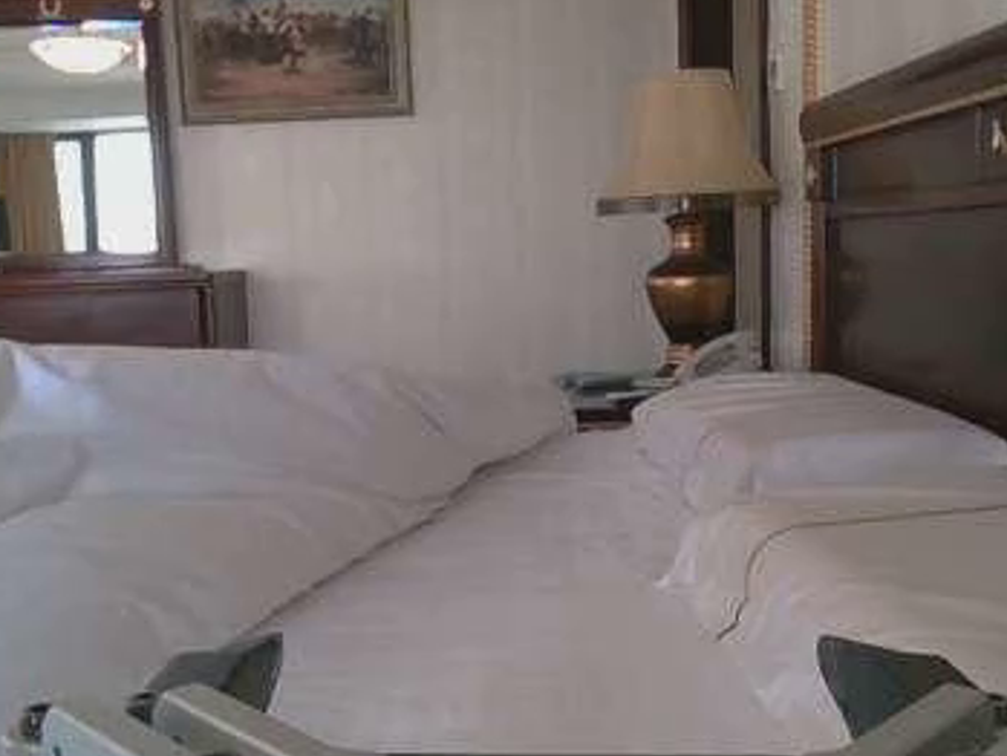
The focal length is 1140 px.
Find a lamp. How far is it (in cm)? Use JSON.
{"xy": [691, 151], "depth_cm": 251.8}
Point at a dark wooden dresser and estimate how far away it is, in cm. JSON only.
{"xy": [177, 304], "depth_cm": 346.8}
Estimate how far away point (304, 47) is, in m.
3.807
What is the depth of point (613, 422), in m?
2.217
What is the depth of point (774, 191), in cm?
255.9
